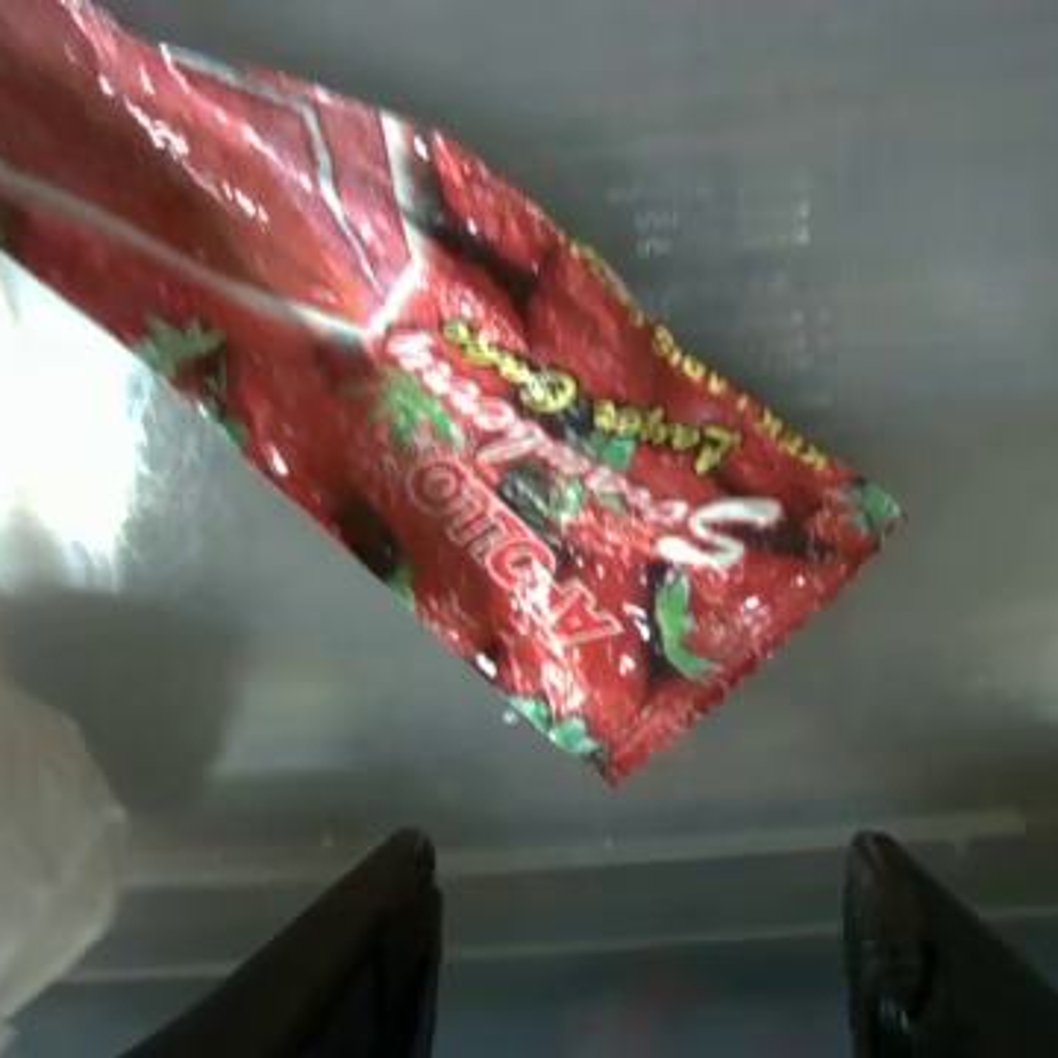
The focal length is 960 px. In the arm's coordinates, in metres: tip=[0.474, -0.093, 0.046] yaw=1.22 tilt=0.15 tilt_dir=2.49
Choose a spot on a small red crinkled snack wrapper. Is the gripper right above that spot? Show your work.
Small red crinkled snack wrapper: at (595, 512)
Spot straight below the gripper: (629, 715)
Gap right in the image ≈ -0.005 m
Gap up in the image ≈ 0.027 m
Image right, in the arm's axes = (cos(yaw), sin(yaw)) = (cos(1.22), sin(1.22)) = (0.344, 0.939)
Image up, in the arm's axes = (-sin(yaw), cos(yaw)) = (-0.939, 0.344)
Move = gap right · image right + gap up · image up = -0.005 · (0.344, 0.939) + 0.027 · (-0.939, 0.344) = (-0.027, 0.005) m
Target = tip + move = (0.474, -0.093) + (-0.027, 0.005) = (0.447, -0.088) m
Length of the move = √((-0.027)² + 0.005²) = 0.027 m
Lined up (within 0.02 m)? 0.027 ≥ 0.02, so no
